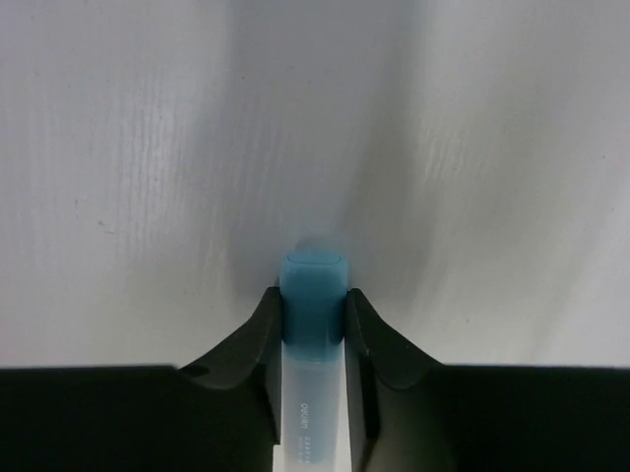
Pixel (399, 132) or pixel (224, 282), farther from camera?
=> Pixel (224, 282).
Let me check the distance from pixel (563, 97) to pixel (329, 290). Give it in mm.
=> 98mm.
Can you estimate how far pixel (399, 132) is from pixel (597, 130), in mm?
=> 65mm.
How far from the camera would you say pixel (597, 130) is, in mm?
=> 126mm.
need distance pixel (224, 282) to pixel (138, 203)
Give it in mm.
=> 42mm.
Work out how far pixel (138, 203) is from the camera's viewpoint. Give it in mm.
=> 137mm.
How far away does pixel (329, 290) sit from the point where this was shot, in mm?
=> 132mm.
Depth of pixel (130, 115) from the viewer, in mm?
=> 125mm.
